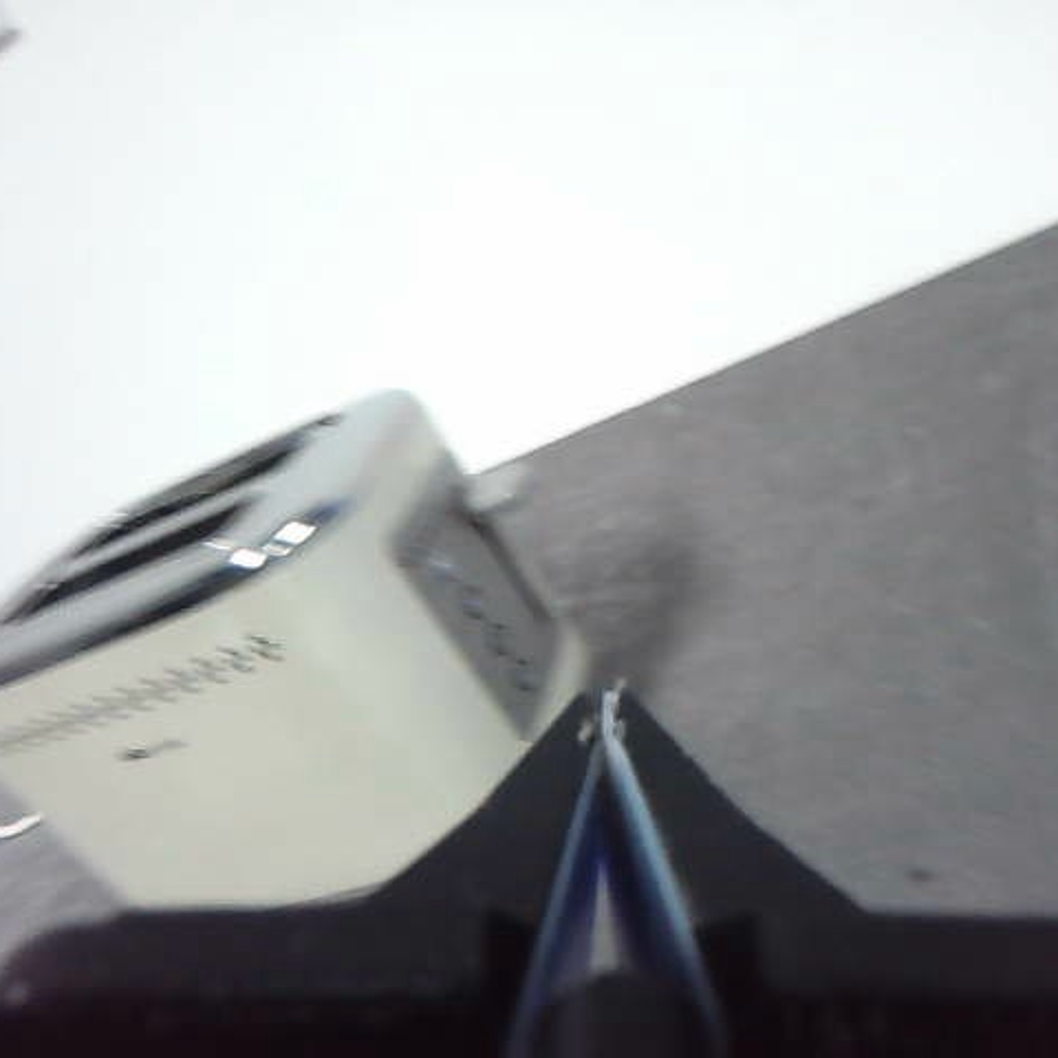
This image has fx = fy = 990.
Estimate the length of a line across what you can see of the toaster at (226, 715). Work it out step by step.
Physical size ≈ 24.9 cm
Edges: (70, 846), (492, 494)
Size in the image = sqrt((492 - 70)^2 + (846 - 494)^2) = 550 px
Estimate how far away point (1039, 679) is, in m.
0.369
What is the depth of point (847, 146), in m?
0.703
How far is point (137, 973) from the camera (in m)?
0.053
